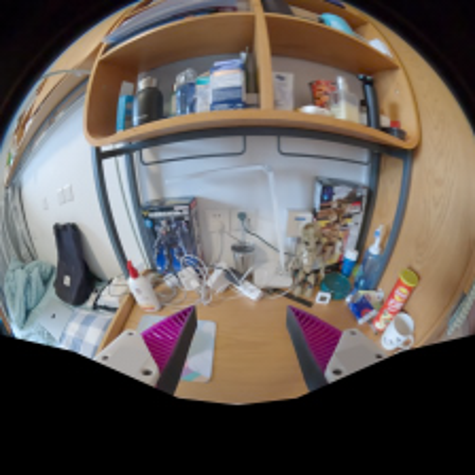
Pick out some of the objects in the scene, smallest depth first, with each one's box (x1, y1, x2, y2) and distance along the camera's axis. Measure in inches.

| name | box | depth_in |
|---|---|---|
| clear blue bottle | [176, 68, 197, 115] | 10.6 |
| black thermos bottle | [131, 76, 163, 127] | 11.0 |
| clear blue bottle | [354, 225, 384, 291] | 20.0 |
| white power strip | [235, 280, 263, 301] | 23.2 |
| blue model kit box | [142, 197, 204, 276] | 23.6 |
| white desk lamp | [165, 165, 293, 288] | 26.1 |

